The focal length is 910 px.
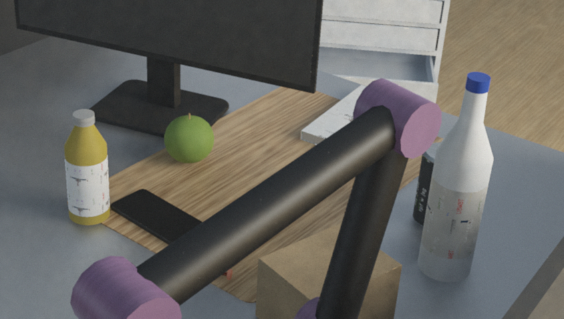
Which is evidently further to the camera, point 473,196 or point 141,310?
point 473,196

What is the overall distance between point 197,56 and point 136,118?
161 millimetres

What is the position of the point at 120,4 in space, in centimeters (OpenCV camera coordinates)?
(-28.0, -26.9, 158.0)

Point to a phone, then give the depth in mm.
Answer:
(155, 215), 1360 mm

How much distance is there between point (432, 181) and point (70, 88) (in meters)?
0.80

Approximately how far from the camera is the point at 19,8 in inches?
65.48

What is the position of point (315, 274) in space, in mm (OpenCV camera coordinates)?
(41, 142, 1123)

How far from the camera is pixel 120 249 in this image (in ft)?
4.26

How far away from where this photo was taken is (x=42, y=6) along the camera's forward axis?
164.2cm

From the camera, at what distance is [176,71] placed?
5.333ft

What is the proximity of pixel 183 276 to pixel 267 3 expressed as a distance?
0.90 meters

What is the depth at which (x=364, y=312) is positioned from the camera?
114.2 cm

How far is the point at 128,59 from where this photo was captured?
1855 millimetres

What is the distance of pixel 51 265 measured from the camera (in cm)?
125.9

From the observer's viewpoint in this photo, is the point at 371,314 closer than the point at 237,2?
Yes

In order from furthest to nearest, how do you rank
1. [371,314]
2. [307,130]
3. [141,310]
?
1. [307,130]
2. [371,314]
3. [141,310]

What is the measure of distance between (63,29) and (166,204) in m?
0.46

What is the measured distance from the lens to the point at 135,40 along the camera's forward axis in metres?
1.60

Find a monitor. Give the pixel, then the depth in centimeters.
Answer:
(188, 40), 156.3 centimeters

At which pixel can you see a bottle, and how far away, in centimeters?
(86,171), 129.6 centimeters
